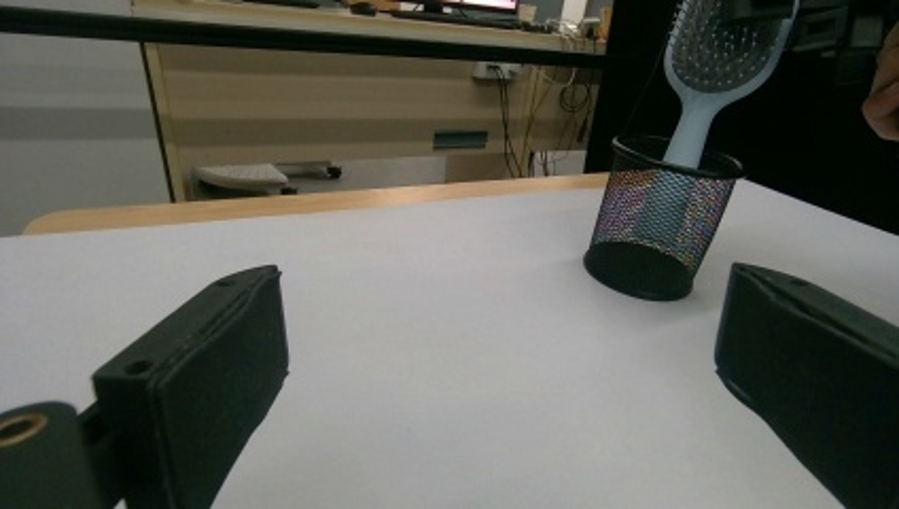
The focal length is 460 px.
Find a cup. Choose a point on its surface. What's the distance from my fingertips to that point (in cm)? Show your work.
Where the fingertips would meet: at (492, 281), depth ≈ 11.2 cm
Cup: at (666, 198), depth ≈ 29.5 cm
Forward = object depth − fingertip depth = 29.5 − 11.2 = 18.3 cm
Right of the fingertips ≈ 13.0 cm
Down from the fingertips ≈ -4.2 cm
Distance = √(forward² + right² + down²) = √(18.3² + 13.0² + (-4.2)²) = 22.8 cm
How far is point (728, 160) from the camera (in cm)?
31.7
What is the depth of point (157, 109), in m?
1.14
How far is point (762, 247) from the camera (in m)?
0.43
